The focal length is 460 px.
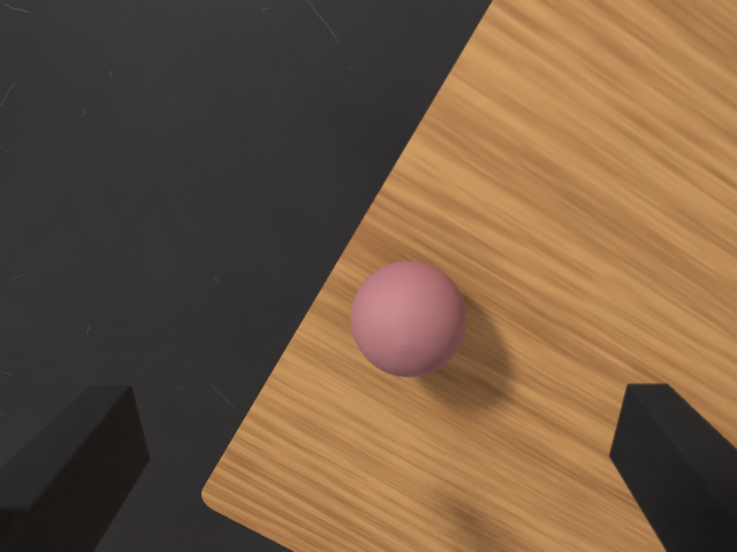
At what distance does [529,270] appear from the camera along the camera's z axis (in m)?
0.180

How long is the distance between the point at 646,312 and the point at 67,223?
0.797 ft

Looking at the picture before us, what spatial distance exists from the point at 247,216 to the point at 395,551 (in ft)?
0.626

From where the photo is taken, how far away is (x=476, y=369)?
20.0 cm

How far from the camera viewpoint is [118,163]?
191 millimetres

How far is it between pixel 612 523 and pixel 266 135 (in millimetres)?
237

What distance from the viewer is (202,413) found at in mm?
233

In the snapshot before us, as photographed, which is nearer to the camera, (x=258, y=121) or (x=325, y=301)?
(x=258, y=121)

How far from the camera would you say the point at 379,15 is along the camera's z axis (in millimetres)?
157

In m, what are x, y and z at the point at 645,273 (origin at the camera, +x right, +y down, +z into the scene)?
(0.107, -0.001, 0.173)

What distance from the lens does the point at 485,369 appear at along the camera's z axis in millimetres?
199

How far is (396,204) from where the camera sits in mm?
179

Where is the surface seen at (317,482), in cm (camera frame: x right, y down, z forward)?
(-2.6, 10.5, 23.7)

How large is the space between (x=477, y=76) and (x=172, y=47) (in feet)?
0.361

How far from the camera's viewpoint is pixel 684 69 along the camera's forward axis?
0.147 m
